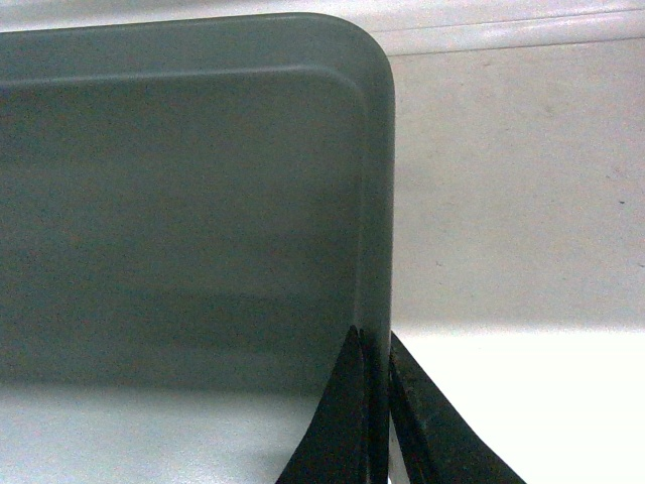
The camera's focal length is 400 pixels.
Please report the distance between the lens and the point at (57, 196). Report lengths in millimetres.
134
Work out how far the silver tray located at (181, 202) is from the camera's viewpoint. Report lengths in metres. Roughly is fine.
0.13
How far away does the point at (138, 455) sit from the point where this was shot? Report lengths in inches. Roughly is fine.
4
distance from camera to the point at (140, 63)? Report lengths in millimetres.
145
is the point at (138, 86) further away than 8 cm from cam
Yes.
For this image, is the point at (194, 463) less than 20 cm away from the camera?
Yes.
